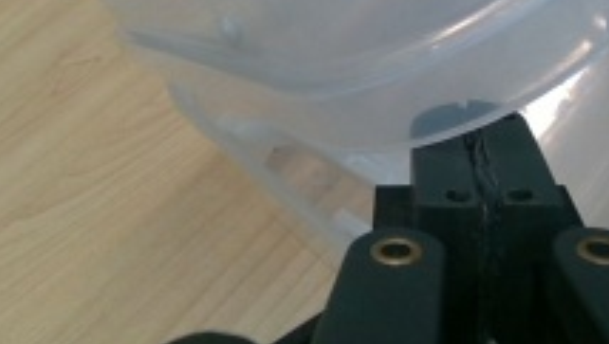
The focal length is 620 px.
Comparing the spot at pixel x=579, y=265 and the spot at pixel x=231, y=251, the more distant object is the spot at pixel x=231, y=251.
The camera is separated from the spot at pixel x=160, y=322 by 12 inches.
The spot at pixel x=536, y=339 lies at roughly 3 inches from the camera.
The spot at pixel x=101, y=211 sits 13 inches from the camera.
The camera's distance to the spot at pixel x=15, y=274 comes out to 13 inches.
